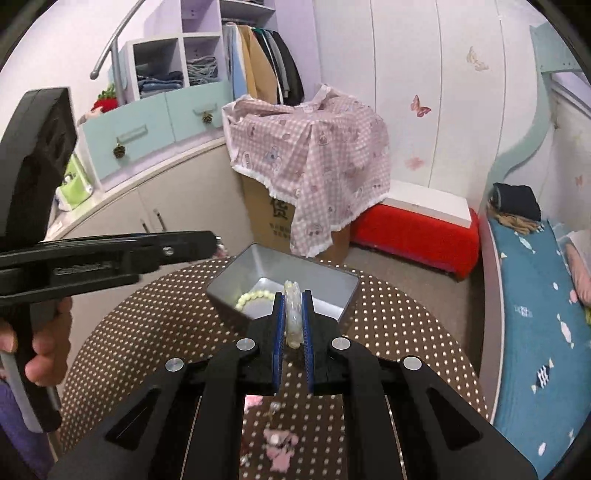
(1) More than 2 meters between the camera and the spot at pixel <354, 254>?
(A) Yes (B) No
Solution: B
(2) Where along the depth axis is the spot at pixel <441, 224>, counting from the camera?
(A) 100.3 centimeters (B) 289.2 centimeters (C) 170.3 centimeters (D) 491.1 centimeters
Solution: A
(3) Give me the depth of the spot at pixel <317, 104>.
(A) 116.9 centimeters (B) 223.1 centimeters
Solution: A
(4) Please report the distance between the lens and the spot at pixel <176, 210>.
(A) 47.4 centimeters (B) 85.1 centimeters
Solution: B
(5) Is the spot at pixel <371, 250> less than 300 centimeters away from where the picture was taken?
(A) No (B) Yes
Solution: B
